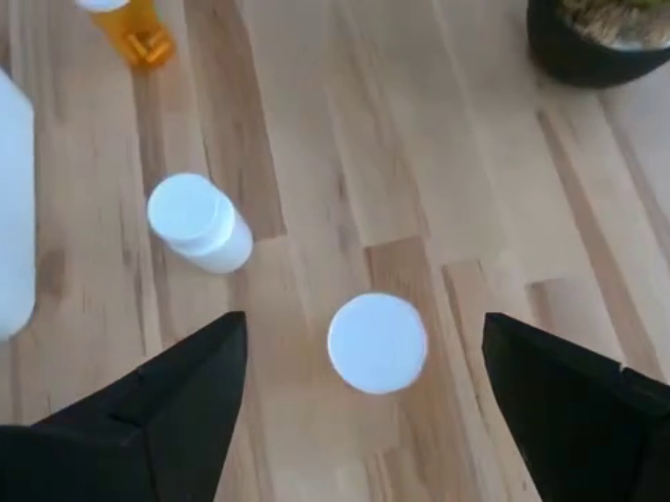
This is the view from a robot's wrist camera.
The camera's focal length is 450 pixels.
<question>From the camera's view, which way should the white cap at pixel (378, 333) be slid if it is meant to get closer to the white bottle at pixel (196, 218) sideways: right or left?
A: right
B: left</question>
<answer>B</answer>
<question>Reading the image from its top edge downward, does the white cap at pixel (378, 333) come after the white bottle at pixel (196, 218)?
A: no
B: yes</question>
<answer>B</answer>
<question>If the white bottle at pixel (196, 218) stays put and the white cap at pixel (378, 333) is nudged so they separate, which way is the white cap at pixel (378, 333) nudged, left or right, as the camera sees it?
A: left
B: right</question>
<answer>B</answer>
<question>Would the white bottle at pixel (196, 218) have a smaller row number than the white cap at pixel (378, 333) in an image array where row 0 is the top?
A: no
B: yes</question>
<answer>B</answer>
